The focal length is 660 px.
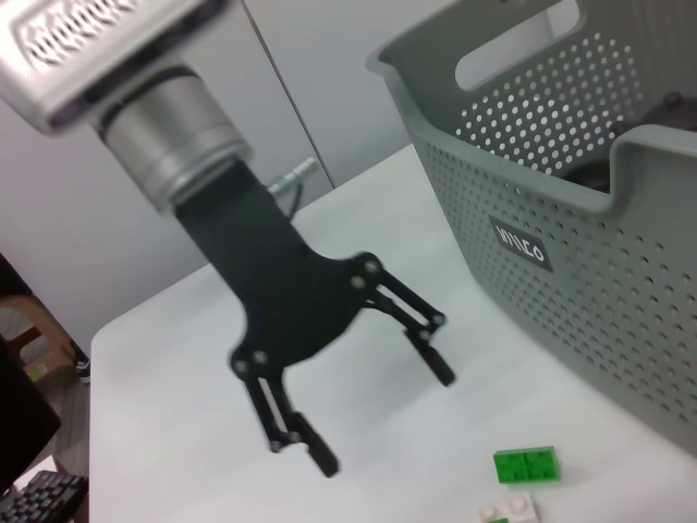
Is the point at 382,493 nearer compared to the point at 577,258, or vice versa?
the point at 577,258

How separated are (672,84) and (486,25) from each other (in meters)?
0.161

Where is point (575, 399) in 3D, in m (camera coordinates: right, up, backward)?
(0.130, -0.079, -0.392)

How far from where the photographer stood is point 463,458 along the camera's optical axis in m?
0.393

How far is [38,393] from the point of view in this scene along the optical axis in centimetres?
86.3

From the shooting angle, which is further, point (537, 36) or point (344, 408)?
point (537, 36)

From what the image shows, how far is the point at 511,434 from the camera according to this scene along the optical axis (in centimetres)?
39.2

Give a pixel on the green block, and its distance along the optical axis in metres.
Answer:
[526, 465], 0.360 metres

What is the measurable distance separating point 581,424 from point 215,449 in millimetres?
270

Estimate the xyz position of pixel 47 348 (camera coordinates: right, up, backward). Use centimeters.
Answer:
(-124.5, -33.3, -269.4)

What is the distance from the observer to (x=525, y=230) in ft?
1.131

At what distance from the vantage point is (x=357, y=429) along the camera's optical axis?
45.2cm

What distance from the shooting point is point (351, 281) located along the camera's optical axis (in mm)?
344

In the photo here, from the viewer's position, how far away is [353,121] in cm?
84.3

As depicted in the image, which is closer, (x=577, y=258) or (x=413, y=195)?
(x=577, y=258)

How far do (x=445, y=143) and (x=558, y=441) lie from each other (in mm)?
180

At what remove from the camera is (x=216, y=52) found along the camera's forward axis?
2.517 feet

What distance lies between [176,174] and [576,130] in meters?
0.371
